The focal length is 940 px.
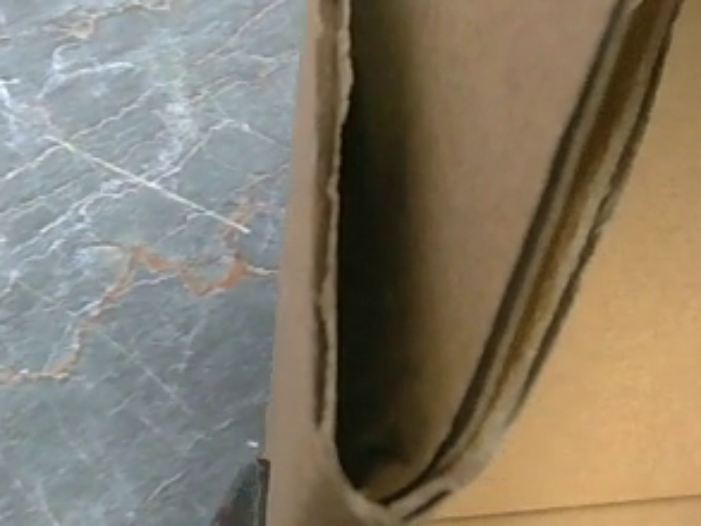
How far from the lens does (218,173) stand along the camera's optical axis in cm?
25.7

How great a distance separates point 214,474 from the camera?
22.8 cm

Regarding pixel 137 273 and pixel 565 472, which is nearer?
pixel 565 472

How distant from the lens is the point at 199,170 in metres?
0.257

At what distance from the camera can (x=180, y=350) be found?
0.782 feet

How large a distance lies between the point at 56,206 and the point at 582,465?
148 mm

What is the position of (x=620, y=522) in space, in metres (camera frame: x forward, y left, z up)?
(0.231, -0.067, -0.065)

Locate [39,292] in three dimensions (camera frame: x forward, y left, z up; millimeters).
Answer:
(238, 80, -8)

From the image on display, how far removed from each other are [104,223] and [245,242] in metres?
0.038

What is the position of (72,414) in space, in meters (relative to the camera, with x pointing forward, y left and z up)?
(0.229, 0.069, -0.038)

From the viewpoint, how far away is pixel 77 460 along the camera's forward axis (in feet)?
0.737

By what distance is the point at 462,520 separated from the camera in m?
0.226

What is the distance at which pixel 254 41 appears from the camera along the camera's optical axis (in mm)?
273

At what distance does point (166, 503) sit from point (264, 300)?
0.058 meters

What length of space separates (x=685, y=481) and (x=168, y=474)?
12.7 centimetres

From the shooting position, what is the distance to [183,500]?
8.86 inches

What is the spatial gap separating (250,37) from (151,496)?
13.2cm

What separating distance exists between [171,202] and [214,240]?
0.052 ft

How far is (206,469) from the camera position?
0.228 metres
